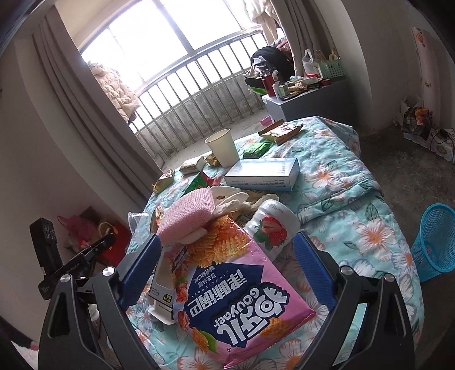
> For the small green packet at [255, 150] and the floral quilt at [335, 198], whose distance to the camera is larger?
The small green packet, by depth.
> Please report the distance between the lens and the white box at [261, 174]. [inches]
The camera is 11.9 in from the white box at [261, 174].
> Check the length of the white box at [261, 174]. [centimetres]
Around 13.9 cm, longest side.
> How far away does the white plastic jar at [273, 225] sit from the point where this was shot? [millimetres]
The camera is 204 mm from the white plastic jar at [273, 225].
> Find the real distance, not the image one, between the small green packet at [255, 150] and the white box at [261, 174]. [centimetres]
Straight line: 14.2 cm.
